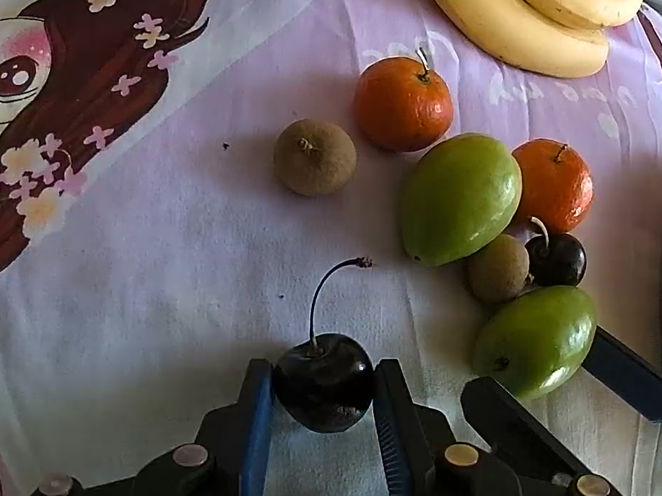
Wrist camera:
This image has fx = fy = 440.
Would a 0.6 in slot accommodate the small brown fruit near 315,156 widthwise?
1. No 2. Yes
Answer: 1
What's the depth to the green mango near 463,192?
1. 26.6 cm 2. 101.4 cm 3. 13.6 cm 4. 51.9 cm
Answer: 3
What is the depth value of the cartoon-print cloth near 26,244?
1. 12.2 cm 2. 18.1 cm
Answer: 1
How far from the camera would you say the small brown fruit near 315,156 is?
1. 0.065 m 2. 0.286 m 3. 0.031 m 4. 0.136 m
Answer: 4
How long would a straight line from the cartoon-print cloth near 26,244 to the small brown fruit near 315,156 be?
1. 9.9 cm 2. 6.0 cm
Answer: 1
